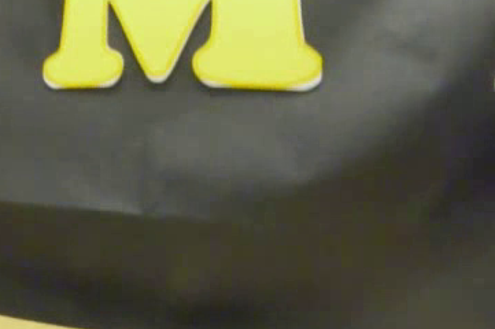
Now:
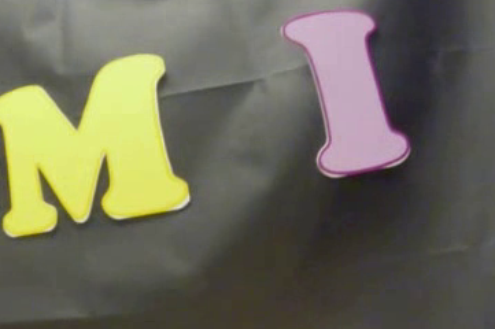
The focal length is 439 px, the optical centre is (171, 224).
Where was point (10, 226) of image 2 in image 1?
[53, 73]
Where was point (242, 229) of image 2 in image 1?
[382, 138]
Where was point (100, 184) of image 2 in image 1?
[196, 34]
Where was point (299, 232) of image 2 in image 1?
[449, 161]
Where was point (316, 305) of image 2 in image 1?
[437, 259]
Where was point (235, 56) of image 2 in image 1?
out of view
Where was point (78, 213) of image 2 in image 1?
[156, 68]
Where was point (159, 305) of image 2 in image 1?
[243, 217]
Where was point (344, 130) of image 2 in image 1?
out of view
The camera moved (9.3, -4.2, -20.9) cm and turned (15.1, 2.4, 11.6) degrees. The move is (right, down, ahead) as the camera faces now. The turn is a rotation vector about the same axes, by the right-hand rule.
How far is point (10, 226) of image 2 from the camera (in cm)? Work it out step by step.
In image 1: (53, 73)
Lens distortion: too large to triangulate
Estimated depth ≈ 77.2 cm
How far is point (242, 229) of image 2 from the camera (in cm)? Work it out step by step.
In image 1: (382, 138)
Lens distortion: too large to triangulate
Estimated depth ≈ 68.4 cm
